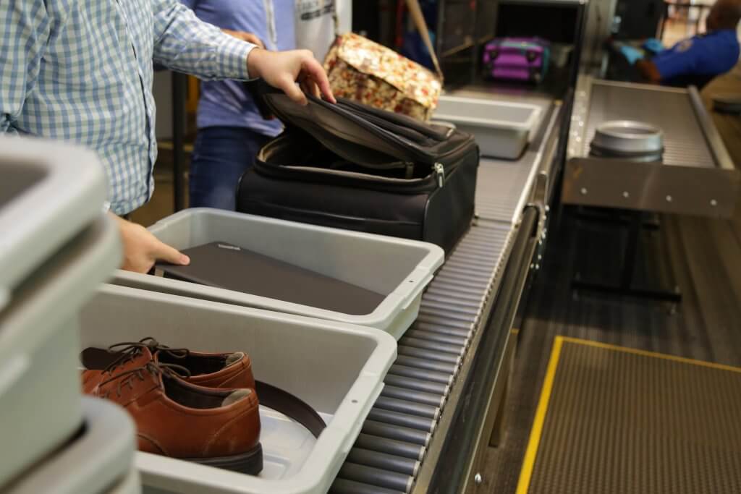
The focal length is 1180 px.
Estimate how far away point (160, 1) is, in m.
2.08
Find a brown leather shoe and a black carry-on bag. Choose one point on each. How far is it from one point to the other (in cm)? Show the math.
Brown leather shoe: at (184, 413), depth ≈ 150.4 cm
Black carry-on bag: at (364, 173), depth ≈ 219.9 cm
Offset in the image plane ≈ 41.8 cm
Depth offset = 219.9 - 150.4 = 69.5 cm
Straight-line distance = √(offset in the image plane² + depth offset²) = √(41.8² + 69.5²) = 81.1 cm
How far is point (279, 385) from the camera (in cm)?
172.3
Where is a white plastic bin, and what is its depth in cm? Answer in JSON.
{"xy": [305, 252], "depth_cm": 211.3}
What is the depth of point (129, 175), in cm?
196.2
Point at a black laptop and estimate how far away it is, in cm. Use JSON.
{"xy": [271, 280], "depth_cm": 194.9}
